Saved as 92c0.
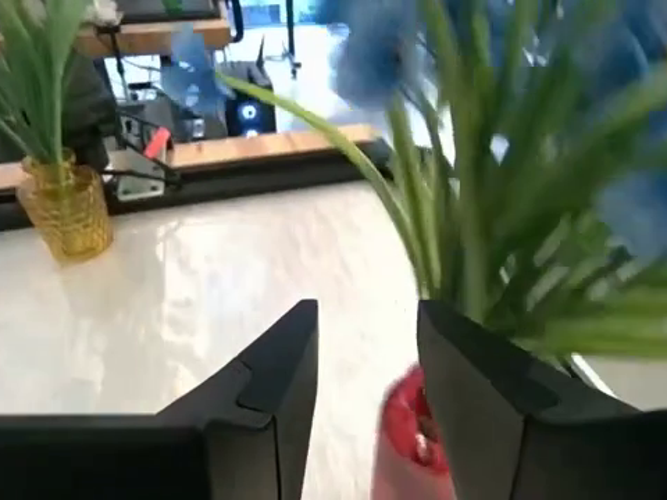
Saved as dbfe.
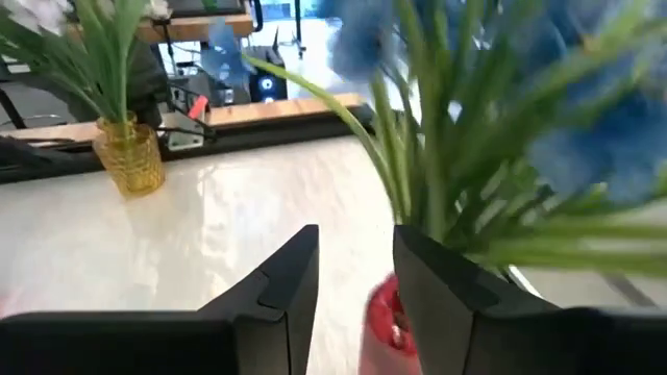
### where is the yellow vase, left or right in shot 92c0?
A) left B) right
A)

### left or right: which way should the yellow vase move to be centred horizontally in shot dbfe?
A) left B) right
B)

